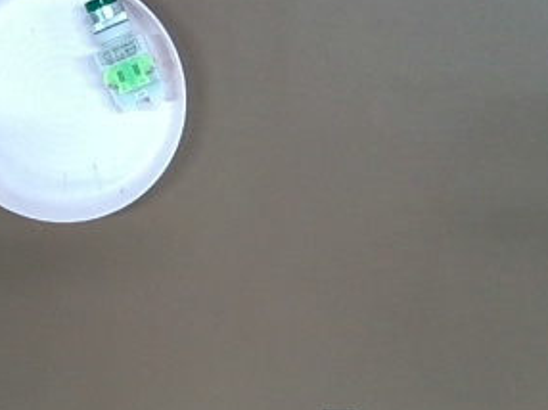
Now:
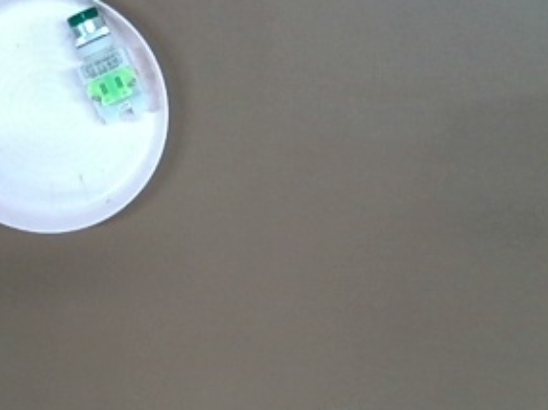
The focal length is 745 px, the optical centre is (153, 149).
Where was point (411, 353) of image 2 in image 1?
[424, 351]
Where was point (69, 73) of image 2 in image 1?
[86, 60]
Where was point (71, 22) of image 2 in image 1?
[89, 6]
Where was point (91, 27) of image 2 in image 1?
[109, 13]
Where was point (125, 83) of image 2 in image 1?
[143, 71]
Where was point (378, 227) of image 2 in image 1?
[396, 223]
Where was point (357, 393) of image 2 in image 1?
[365, 391]
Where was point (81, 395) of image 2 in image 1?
[89, 387]
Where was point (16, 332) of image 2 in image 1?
[24, 322]
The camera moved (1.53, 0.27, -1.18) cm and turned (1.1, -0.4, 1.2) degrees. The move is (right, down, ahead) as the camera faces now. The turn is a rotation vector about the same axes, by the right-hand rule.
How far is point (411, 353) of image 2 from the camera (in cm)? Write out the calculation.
Match in image 1: (424, 351)
Lens distortion: small
Corrected for the turn = (424, 351) rotated by (-1.1, 0.4, -1.2) degrees = (436, 361)
Disparity in x = 436 − 411 = 25 px
Pixels from centre = 436 − 153 = 283 px
Depth = (focal length × move right − pixels from centre × move ahead) / disparity = (745 × 1.53 − 283 × (-1.18)) / 25 = (1139.85 − (-333.94)) / 25 = 1473.79 / 25 = 59.0 cm
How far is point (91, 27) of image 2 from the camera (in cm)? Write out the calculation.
Match in image 1: (109, 13)
Lens distortion: small
Corrected for the turn = (109, 13) rotated by (-1.1, 0.4, -1.2) degrees = (112, 29)
Disparity in x = 112 − 91 = 21 px
Pixels from centre = 112 − 153 = -41 px
Depth = (focal length × move right − pixels from centre × move ahead) / disparity = (745 × 1.53 − (-41) × (-1.18)) / 21 = (1139.85 − 48.38) / 21 = 1091.47 / 21 = 52.0 cm
